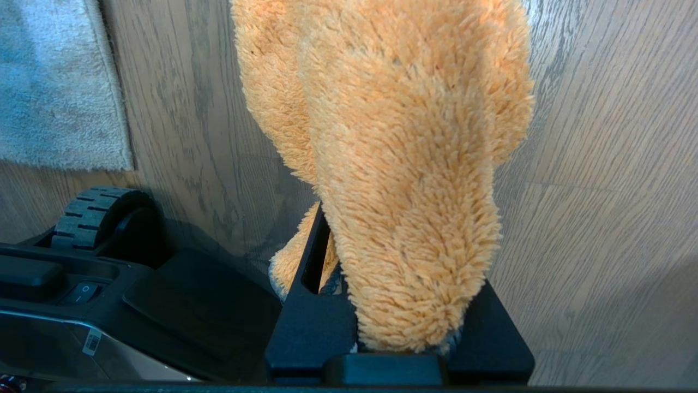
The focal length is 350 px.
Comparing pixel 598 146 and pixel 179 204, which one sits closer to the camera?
pixel 598 146

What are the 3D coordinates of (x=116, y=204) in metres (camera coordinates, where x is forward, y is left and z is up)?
(0.429, 0.290, -0.008)

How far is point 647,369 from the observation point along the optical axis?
0.582 m

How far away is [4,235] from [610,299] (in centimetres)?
96.0

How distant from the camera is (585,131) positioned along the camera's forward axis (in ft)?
1.307

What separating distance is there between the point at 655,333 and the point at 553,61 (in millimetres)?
484

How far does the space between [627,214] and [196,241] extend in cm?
60.8

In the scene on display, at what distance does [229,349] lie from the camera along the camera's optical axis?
15.82 inches

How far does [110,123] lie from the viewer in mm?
439

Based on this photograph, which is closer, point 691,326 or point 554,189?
point 554,189

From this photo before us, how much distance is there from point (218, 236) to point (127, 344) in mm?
220

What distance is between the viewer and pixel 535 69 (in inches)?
14.60

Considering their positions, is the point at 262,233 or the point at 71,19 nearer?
the point at 71,19

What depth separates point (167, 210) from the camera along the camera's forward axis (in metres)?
0.512

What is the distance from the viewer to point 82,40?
390mm

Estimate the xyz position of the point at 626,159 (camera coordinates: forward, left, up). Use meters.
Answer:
(0.414, -0.333, 0.047)

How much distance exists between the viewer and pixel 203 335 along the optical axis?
38.7cm
